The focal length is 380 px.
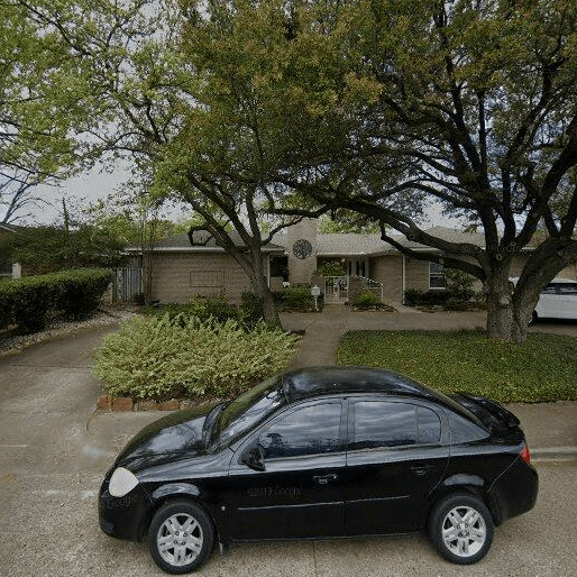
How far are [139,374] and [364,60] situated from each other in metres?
6.66

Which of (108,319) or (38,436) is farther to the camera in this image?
(108,319)

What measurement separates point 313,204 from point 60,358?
28.1 ft

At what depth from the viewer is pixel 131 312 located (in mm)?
15199

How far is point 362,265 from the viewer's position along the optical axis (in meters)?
24.5

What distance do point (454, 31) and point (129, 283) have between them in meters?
16.4

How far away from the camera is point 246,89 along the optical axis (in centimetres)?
746

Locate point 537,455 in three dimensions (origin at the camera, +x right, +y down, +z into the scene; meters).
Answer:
(3.01, 2.01, 4.84)

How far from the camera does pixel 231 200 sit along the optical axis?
1043 cm

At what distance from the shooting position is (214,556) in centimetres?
319

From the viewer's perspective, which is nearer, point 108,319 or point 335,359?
point 335,359

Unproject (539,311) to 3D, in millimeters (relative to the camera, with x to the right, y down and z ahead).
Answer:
(8412, 745, 13205)

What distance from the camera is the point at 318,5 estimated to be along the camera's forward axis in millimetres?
6888

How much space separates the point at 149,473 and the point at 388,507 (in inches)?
75.4

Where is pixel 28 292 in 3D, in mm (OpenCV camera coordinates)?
(-6655, 86, 9570)

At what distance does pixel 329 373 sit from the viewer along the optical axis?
387 cm

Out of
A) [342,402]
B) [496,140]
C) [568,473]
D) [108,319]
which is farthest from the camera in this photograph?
[108,319]

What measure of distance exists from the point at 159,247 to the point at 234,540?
16.5 m

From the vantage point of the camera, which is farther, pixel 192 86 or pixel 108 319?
pixel 108 319

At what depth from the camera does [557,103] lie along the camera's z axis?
730cm

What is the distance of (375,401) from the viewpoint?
10.9 ft

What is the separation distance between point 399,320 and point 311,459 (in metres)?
11.4

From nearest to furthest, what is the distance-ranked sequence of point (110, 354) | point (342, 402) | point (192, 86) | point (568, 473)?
point (342, 402), point (568, 473), point (110, 354), point (192, 86)
